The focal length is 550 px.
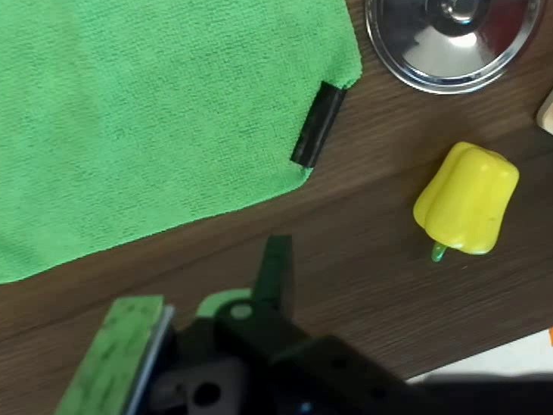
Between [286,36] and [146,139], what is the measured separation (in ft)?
0.30

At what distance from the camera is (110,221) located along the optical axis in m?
0.33

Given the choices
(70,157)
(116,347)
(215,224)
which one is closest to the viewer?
(116,347)

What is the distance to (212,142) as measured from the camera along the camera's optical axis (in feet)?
1.02

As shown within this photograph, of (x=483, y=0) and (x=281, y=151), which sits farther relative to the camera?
(x=281, y=151)

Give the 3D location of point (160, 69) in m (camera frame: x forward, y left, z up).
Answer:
(0.289, 0.057, 0.070)

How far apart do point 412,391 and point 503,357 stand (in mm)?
423

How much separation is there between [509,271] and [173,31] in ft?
0.85

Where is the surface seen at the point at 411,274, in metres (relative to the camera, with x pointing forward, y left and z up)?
(0.359, -0.089, -0.044)

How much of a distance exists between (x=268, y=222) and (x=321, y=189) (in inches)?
1.48

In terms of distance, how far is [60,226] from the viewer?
0.33 meters

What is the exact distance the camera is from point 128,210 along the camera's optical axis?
327mm

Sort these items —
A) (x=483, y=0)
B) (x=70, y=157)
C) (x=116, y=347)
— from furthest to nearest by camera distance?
1. (x=70, y=157)
2. (x=483, y=0)
3. (x=116, y=347)

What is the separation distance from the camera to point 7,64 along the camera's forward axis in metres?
0.28

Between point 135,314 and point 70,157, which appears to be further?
point 70,157

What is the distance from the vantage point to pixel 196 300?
1.184 feet

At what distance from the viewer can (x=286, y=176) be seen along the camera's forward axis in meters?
0.32

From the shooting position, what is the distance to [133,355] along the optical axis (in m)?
0.10

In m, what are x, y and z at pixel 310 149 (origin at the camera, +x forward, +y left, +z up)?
(0.307, -0.019, 0.032)

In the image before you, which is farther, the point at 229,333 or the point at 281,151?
the point at 281,151

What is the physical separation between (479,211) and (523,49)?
0.09m

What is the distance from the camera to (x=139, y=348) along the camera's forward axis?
0.338 feet

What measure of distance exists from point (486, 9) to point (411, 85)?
0.179 feet
